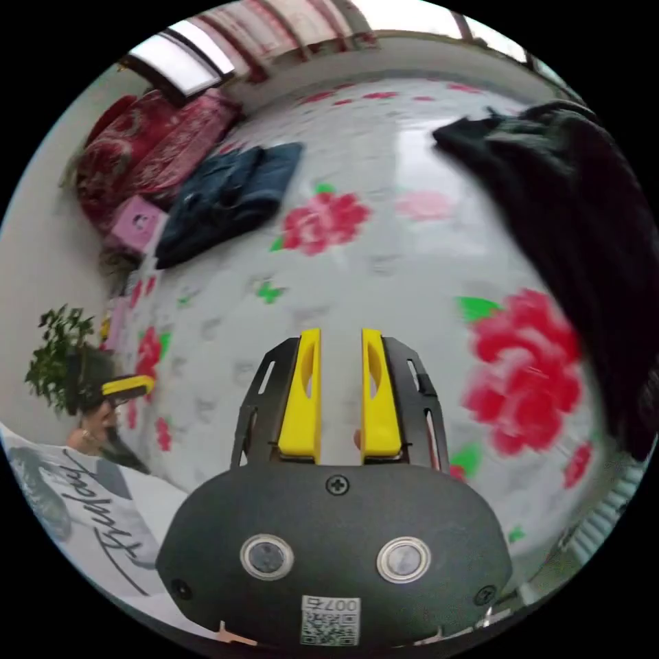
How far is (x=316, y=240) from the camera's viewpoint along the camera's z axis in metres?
0.314

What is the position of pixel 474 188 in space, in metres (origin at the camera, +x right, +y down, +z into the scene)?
(0.271, -0.284, 0.241)

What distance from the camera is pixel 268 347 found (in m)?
0.295

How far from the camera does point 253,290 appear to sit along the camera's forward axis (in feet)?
1.086

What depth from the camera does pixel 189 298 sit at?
0.394 meters

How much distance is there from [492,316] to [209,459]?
0.522 m

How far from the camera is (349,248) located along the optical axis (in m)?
0.291

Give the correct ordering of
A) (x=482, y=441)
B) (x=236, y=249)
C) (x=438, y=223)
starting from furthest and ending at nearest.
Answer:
(x=236, y=249), (x=438, y=223), (x=482, y=441)

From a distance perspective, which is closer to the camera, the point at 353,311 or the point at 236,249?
the point at 353,311

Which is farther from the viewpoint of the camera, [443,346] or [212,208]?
[212,208]

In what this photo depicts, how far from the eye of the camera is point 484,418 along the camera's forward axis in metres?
0.190

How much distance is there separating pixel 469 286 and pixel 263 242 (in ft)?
1.241

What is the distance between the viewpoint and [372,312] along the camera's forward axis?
0.259 metres

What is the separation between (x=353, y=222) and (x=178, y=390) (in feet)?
1.614

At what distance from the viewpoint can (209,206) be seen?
0.324 meters

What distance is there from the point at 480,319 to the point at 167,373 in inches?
24.44

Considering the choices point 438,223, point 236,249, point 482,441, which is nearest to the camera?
point 482,441

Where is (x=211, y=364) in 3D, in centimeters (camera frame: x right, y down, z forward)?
(-23.0, 5.0, 32.3)

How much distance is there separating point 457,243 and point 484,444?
0.288 metres

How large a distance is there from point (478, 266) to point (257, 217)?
42.6 cm

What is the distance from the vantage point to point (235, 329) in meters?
0.324

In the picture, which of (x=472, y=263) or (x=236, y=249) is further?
(x=236, y=249)

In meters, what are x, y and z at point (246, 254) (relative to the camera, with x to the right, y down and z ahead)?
(-0.181, -0.175, 0.363)
